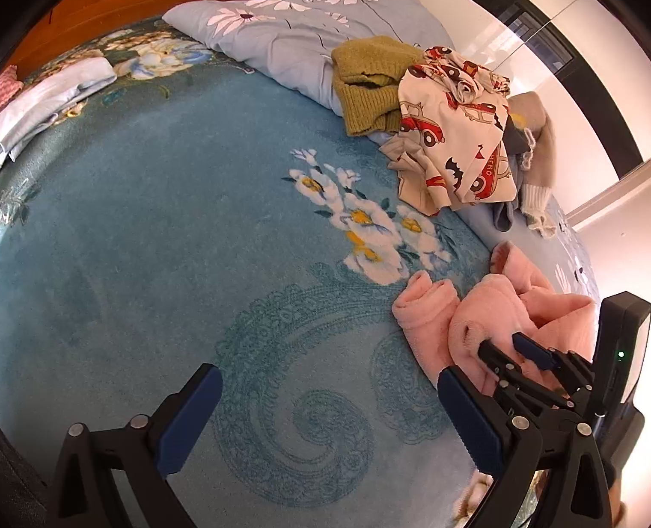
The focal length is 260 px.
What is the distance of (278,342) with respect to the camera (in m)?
0.19

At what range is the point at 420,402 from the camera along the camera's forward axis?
0.694ft

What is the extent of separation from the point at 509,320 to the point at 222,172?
31.7 centimetres

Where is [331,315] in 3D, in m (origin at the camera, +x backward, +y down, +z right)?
(-0.219, 0.043, 0.005)

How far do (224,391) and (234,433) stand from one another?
0.03 metres

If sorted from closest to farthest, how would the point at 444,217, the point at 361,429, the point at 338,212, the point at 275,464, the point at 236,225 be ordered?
the point at 275,464 → the point at 361,429 → the point at 236,225 → the point at 338,212 → the point at 444,217

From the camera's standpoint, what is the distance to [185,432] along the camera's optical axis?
65 millimetres

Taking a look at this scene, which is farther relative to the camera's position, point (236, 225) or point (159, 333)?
point (236, 225)

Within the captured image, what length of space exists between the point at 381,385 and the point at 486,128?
346mm

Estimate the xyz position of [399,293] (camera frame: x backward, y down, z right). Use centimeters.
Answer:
(-26.1, 3.0, 7.6)

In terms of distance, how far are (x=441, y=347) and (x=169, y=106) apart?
16.36 inches

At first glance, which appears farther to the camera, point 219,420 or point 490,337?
point 490,337

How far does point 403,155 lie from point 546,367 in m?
0.30

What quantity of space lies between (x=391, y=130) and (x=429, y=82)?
0.10 metres

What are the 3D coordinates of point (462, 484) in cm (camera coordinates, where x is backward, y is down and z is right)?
(-18.1, 23.6, 15.2)

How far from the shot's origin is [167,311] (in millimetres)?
165

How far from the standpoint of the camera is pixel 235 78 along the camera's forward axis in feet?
1.05

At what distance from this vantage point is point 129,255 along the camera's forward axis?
16.7 cm

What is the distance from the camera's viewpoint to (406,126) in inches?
12.11

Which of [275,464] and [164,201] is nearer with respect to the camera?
[275,464]

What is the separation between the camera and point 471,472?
0.627 feet

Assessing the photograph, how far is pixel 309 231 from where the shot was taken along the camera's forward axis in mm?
250

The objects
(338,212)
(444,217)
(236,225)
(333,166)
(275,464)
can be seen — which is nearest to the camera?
(275,464)
